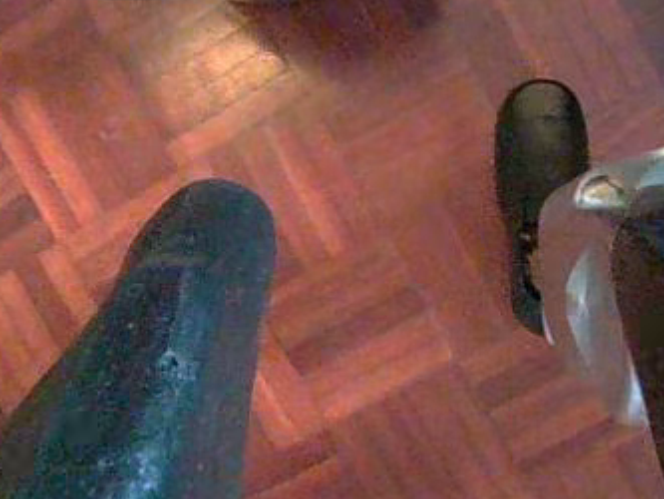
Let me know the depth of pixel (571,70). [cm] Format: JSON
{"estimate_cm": 60.1}
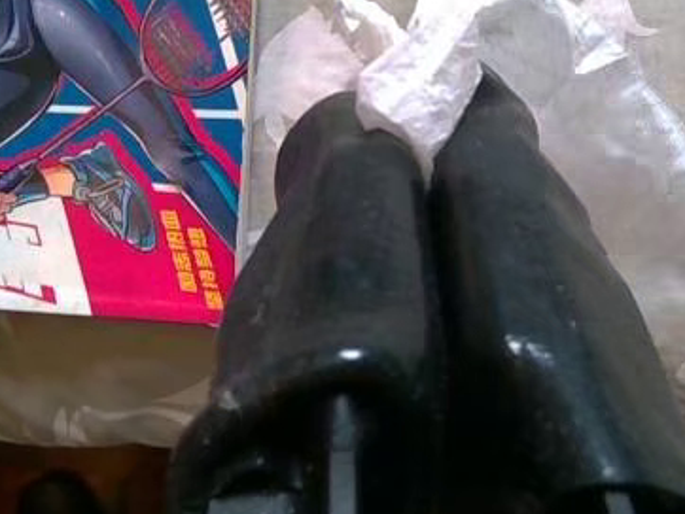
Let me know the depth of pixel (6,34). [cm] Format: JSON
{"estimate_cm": 25.6}
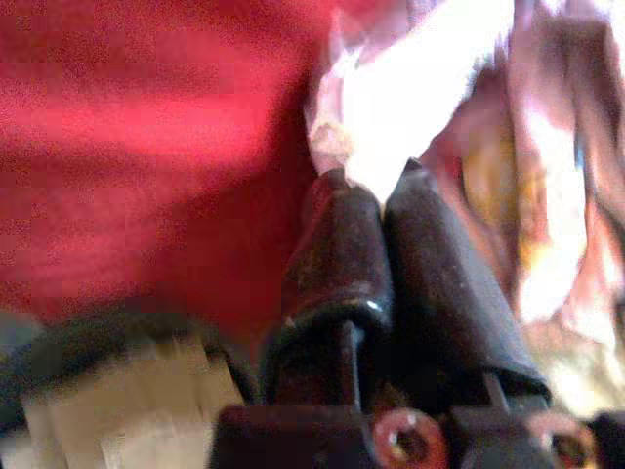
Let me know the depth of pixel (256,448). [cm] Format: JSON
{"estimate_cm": 5.1}
